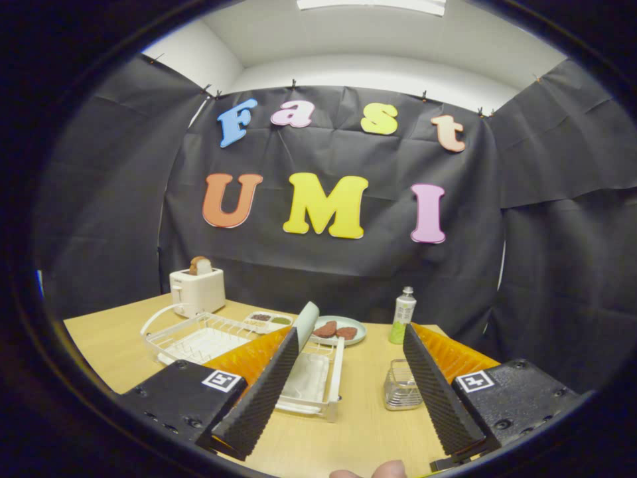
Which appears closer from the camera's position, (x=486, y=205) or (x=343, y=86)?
(x=486, y=205)

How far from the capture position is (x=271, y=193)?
3.031 feet

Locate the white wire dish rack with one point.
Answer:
(322, 382)

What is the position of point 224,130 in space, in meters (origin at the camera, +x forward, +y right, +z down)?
(0.960, -0.557, -0.686)

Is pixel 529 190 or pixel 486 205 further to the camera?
pixel 486 205

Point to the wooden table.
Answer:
[355, 431]

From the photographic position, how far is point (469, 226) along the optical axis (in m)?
0.804

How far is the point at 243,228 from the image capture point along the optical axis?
93.7 cm

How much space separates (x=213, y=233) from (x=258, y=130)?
0.628 metres

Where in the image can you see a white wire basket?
(202,337)

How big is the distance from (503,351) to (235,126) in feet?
6.130

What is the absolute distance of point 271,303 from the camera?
91.1 centimetres

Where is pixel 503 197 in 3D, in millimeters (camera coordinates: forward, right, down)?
(739, 893, -251)

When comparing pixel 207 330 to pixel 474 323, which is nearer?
pixel 207 330

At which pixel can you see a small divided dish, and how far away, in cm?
(269, 320), 67.2 cm

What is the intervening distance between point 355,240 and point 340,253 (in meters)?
0.087

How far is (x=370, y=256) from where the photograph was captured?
86.1 centimetres

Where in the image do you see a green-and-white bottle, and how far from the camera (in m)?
(403, 315), 0.559 m

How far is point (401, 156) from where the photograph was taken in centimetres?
85.4

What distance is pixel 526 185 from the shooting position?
55.6cm

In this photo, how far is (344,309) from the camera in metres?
0.870

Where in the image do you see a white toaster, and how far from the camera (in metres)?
(197, 289), 0.597 metres

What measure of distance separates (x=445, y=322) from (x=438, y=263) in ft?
1.115
